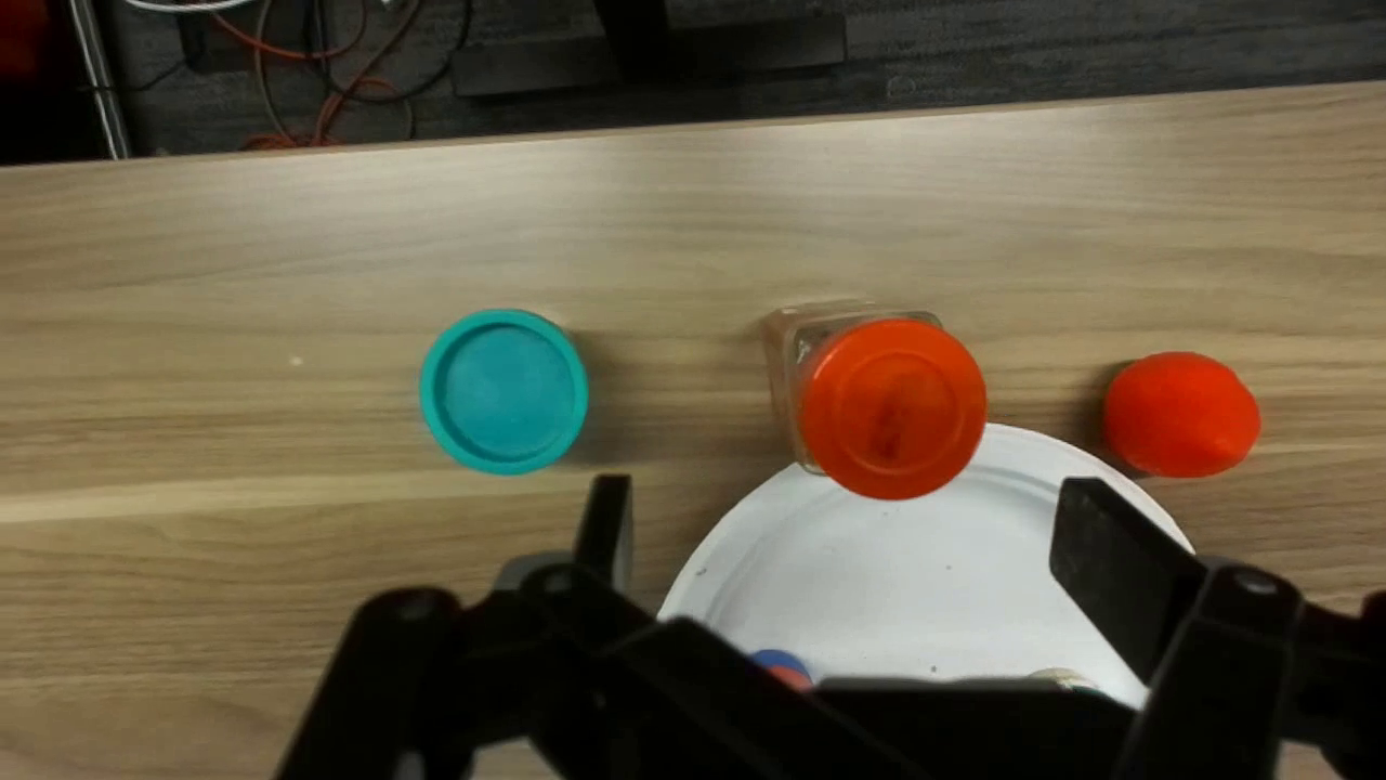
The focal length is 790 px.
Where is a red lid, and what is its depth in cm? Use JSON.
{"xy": [892, 413], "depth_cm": 18.6}
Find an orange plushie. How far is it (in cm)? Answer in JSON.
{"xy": [1181, 415], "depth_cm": 25.1}
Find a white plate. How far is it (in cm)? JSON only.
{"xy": [902, 588], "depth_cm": 30.4}
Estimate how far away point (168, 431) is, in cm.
29.8
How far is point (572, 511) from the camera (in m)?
0.302
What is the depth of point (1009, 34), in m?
1.282
